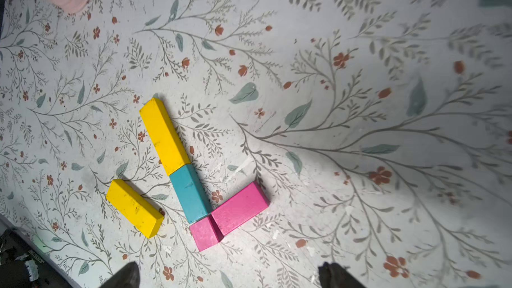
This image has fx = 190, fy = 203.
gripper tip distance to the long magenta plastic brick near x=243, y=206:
108 millimeters
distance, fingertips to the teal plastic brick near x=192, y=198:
138 millimeters
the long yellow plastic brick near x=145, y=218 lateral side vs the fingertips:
left
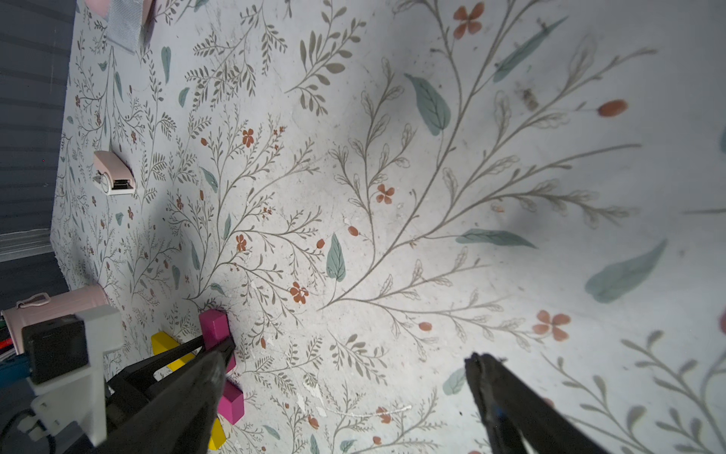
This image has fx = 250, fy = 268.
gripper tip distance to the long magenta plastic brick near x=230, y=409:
265 millimeters
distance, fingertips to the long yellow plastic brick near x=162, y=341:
390 millimeters
